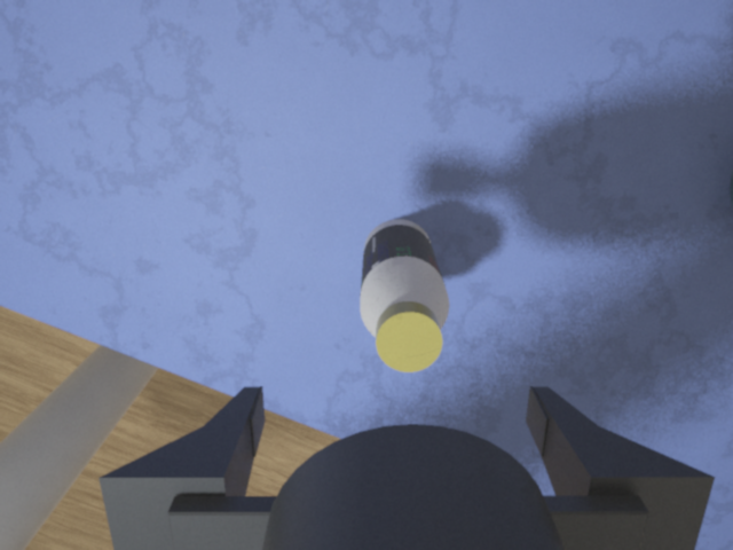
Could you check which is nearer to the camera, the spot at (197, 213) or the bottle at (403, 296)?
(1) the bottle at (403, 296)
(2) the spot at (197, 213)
1
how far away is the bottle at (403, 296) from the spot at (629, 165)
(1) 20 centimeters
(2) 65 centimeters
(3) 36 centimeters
1
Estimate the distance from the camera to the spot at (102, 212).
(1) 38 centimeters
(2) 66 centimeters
1
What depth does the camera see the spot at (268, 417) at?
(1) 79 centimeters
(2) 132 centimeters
2
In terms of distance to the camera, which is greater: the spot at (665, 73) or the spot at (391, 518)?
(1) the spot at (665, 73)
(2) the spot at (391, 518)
1
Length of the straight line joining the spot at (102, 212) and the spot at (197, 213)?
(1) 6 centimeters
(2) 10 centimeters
1
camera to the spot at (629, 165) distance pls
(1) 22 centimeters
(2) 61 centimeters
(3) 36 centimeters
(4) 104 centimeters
3
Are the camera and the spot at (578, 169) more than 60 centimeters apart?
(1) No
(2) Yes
1
